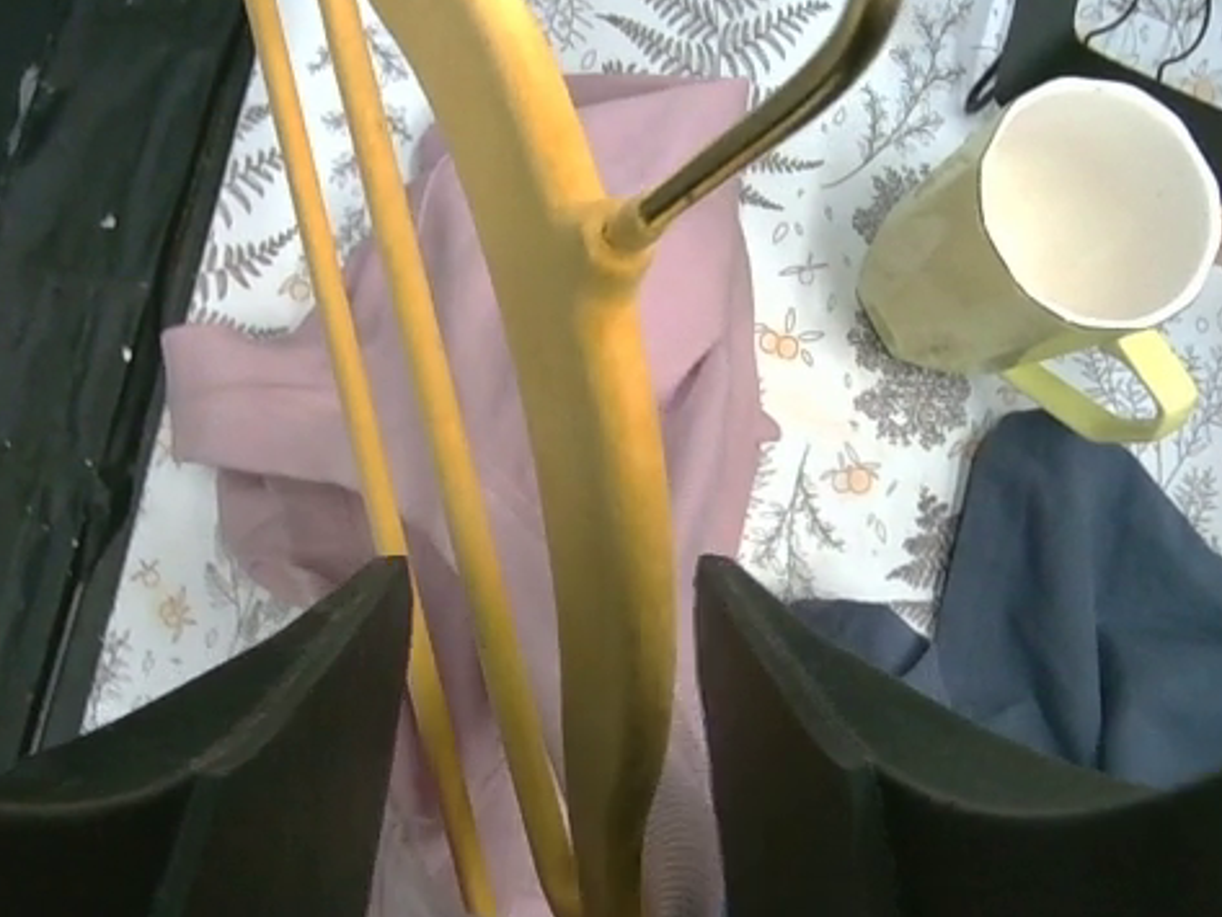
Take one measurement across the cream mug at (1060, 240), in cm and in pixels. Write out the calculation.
Actual span ~ 9.2 cm
Edge pixels: (922, 182), (1194, 297)
Apparent span = sqrt((1194 - 922)**2 + (297 - 182)**2) = 295 px
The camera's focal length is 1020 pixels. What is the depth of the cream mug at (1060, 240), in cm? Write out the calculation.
Depth = focal length * actual span / apparent span = 1020 * 9.2 / 295 = 31.8 cm
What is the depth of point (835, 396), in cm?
41.3
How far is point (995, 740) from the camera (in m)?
0.082
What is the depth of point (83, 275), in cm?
37.9
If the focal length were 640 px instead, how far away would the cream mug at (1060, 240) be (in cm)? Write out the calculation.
Depth = focal length * actual span / apparent span = 640 * 9.2 / 295 = 20.0 cm
